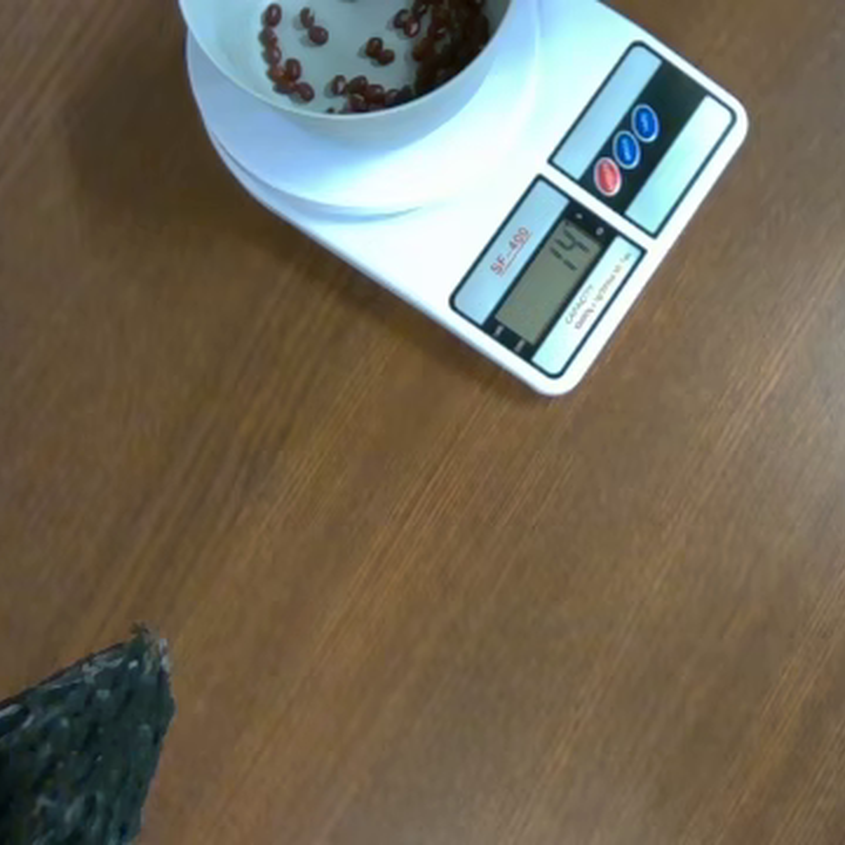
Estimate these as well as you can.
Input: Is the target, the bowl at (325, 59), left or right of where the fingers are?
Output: left
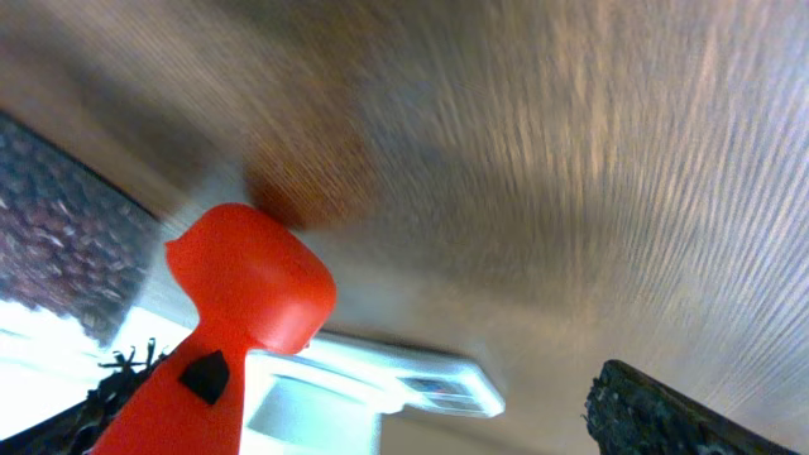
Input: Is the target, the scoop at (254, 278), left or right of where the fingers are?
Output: left
